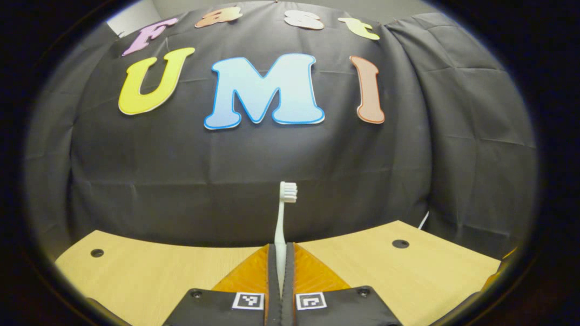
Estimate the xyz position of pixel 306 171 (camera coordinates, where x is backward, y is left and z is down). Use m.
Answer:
(-0.608, -0.059, 0.033)

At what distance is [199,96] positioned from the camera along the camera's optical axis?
51.9 centimetres

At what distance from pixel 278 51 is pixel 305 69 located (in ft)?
0.502

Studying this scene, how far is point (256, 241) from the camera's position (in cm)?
57.8

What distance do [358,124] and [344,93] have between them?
6.02 inches

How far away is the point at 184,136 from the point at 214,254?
1.478 feet

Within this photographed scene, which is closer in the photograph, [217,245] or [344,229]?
[217,245]

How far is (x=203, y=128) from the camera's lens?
530 mm

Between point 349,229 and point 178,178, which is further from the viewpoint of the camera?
point 349,229

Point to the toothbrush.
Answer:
[281,216]

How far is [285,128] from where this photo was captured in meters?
0.589

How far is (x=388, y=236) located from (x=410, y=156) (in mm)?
460

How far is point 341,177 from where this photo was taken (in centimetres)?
63.8

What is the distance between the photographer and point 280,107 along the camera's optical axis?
0.582 m

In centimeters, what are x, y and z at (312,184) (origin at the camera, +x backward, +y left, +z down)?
(-61.4, -8.3, 8.7)

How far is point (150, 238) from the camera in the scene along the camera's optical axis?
46.9cm

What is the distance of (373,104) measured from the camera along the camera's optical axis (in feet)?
2.110
